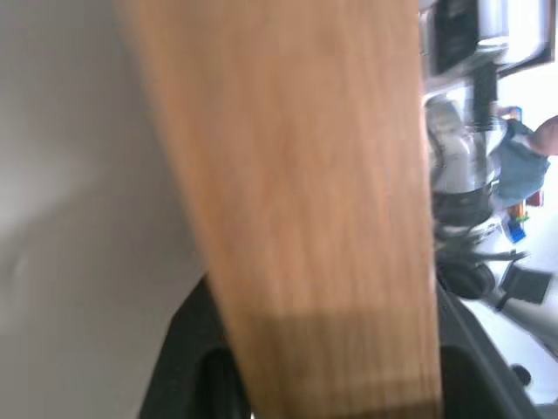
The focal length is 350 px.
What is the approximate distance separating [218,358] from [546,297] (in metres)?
0.393

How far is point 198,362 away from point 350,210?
0.122 ft

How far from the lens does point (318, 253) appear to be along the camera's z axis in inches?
2.16

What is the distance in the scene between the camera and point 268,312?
5.6 centimetres

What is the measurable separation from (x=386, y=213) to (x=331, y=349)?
0.080 feet

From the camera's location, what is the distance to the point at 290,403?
0.059 meters

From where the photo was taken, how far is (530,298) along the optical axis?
34.1 cm

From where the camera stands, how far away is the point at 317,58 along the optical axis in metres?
0.051

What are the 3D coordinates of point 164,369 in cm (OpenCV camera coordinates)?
(-2.0, 2.8, 6.0)

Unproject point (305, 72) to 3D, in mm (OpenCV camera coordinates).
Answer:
(4, -21, 51)

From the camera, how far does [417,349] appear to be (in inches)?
2.27

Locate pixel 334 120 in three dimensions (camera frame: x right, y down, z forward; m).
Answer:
(0.008, -0.014, 0.053)

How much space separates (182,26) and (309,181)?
29 mm

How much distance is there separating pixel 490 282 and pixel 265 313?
1.151 feet

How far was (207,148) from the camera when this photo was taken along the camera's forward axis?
2.15 inches

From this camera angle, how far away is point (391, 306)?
0.056 meters

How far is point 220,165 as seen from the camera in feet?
0.180
